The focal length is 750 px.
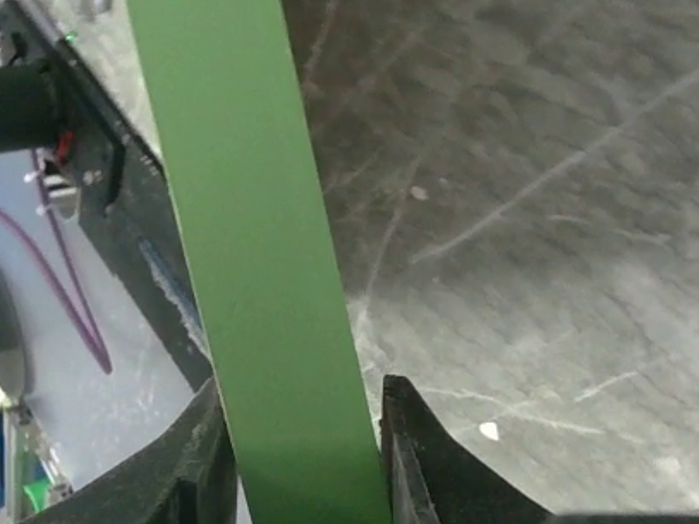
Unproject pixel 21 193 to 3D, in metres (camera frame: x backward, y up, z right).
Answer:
(-0.696, 0.064, -0.306)

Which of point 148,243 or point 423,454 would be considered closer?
point 423,454

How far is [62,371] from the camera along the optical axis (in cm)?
75.6

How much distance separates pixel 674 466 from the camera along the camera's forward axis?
0.257 metres

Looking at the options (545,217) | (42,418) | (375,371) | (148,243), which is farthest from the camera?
(42,418)

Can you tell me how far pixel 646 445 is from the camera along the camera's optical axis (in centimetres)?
26.4

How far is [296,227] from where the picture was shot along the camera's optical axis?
4.08 inches

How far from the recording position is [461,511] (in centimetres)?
7.9

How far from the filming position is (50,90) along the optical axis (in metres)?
0.555

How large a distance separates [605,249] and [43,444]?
32.01 inches

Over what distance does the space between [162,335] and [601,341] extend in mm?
358

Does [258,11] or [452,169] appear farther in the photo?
[452,169]

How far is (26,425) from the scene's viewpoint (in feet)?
2.938

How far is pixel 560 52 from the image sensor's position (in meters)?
0.255

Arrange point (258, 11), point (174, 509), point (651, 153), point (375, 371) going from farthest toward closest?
1. point (375, 371)
2. point (651, 153)
3. point (258, 11)
4. point (174, 509)

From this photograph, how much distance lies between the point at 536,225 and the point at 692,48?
8.2cm

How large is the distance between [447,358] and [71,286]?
0.449 m

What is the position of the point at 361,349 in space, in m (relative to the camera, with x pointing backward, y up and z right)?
(-0.377, -0.045, 0.006)

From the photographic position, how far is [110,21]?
0.496m

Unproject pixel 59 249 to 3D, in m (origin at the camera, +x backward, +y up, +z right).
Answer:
(-0.672, 0.010, -0.262)

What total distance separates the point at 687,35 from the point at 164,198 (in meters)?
0.355

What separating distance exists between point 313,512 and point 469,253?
0.691ft

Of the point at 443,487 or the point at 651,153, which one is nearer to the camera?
the point at 443,487
